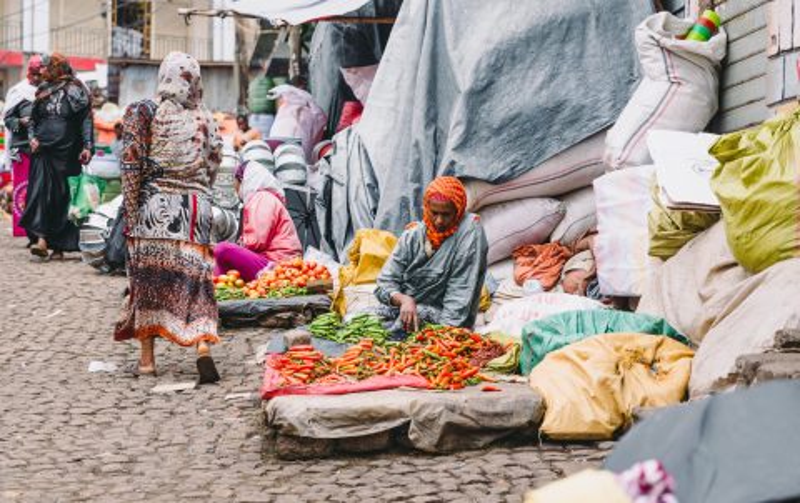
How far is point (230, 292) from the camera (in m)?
9.44
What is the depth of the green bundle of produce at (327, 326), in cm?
751.6
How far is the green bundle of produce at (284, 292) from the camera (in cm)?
932.0
